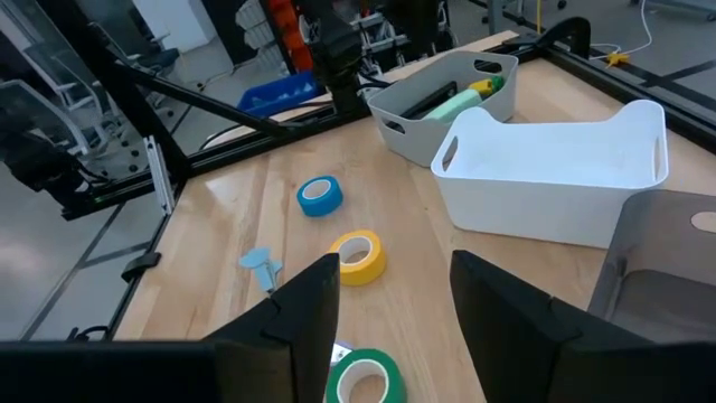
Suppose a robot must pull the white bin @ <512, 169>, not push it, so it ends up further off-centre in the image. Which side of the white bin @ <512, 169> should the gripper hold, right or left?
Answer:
right
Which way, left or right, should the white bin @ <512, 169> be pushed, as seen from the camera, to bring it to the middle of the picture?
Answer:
left
